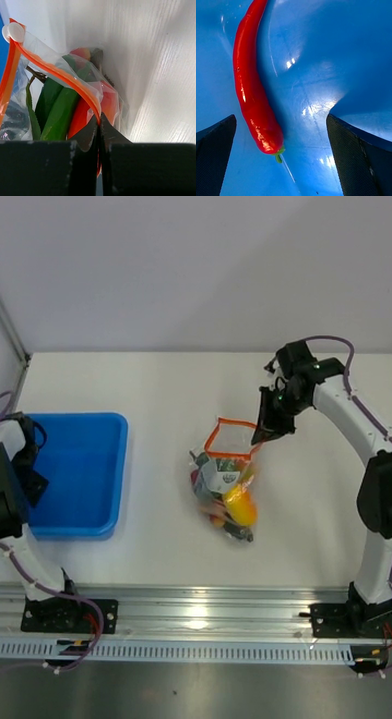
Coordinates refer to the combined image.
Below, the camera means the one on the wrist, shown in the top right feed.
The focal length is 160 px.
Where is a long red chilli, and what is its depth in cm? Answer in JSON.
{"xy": [250, 87], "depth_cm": 15.2}
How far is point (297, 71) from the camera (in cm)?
14.4
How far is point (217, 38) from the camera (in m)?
0.162
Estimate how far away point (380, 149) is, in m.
0.071
